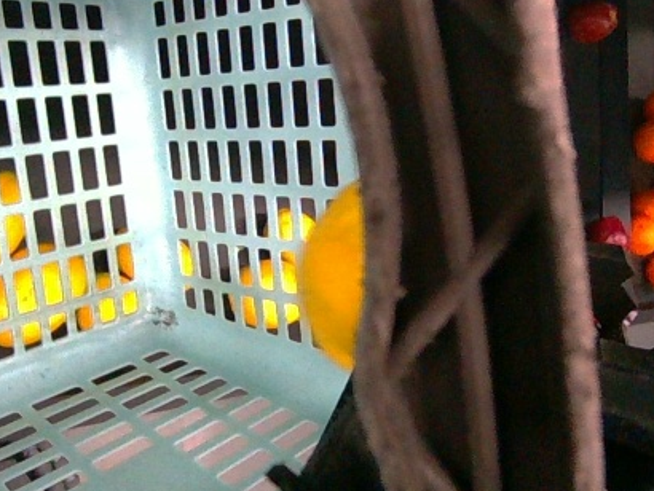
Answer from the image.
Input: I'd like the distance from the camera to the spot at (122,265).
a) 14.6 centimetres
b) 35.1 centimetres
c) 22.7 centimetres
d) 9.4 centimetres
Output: b)
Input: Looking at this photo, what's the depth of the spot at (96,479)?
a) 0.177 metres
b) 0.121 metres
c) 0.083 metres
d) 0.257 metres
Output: d)
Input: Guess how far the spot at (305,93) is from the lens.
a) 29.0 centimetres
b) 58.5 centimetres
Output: a)
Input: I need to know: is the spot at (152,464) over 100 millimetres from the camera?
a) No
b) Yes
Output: b)
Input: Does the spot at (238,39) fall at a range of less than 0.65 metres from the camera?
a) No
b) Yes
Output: b)
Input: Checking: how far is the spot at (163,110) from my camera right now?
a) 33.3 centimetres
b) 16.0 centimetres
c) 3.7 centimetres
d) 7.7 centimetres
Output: a)
